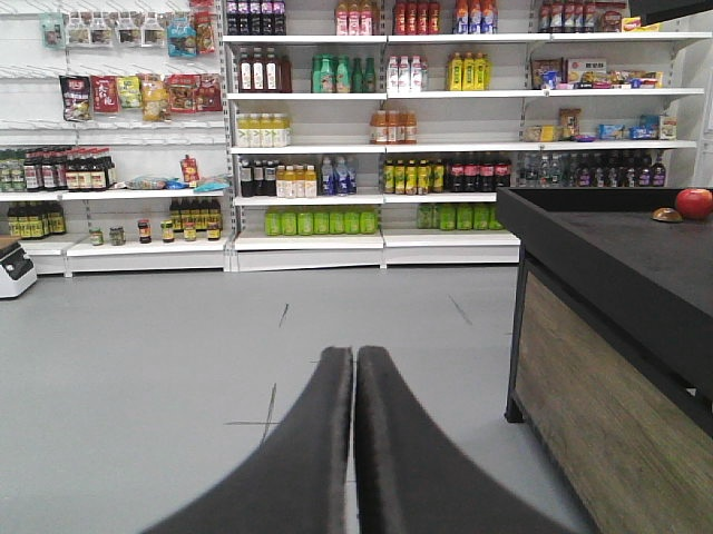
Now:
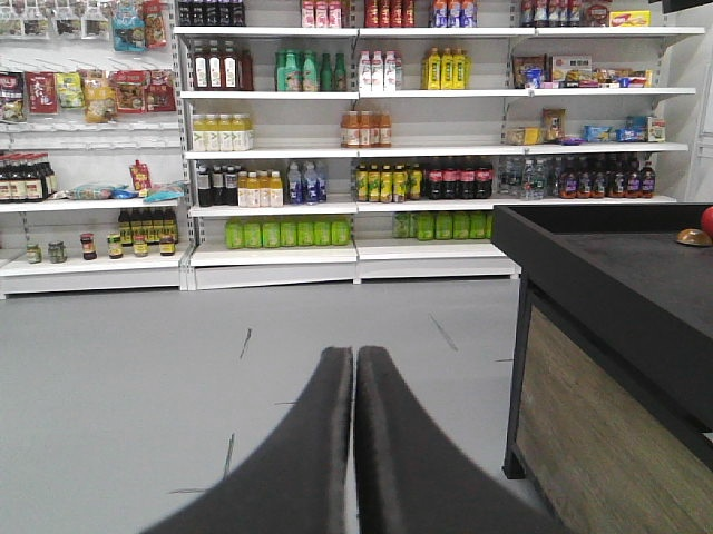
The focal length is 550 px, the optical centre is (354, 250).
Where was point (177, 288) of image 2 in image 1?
[222, 270]
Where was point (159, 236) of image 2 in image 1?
[206, 223]
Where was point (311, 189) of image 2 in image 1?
[342, 182]
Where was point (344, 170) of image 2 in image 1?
[373, 165]
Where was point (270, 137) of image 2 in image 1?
[305, 134]
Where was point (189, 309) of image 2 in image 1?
[233, 288]
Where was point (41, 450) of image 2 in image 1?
[117, 391]
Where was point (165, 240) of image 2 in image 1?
[212, 227]
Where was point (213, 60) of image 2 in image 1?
[256, 65]
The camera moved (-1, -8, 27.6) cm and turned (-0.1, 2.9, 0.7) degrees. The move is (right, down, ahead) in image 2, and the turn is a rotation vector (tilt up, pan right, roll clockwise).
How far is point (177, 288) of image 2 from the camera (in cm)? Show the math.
Same point in image 1: (222, 270)
Lens distortion: small
Without the rotation = (222, 270) rotated by (0.1, -2.9, -0.7) degrees = (192, 271)
Shift in y = 271 - 288 = -17 px
Pixels from centre = 271 - 250 = 21 px
Depth = (focal length · move down - pixels from centre · move ahead) / shift = (550 · (-8) - 21 · 27.6) / (-17) = (-4400 - 579.6) / (-17) = -4979.6 / (-17) = 292.9 cm
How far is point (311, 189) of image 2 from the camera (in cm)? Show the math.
Same point in image 1: (342, 182)
Lens distortion: small
Without the rotation = (342, 182) rotated by (0.1, -2.9, -0.7) degrees = (313, 181)
Shift in y = 181 - 189 = -8 px, too small to triangulate
Depth ≈ 292.1 cm
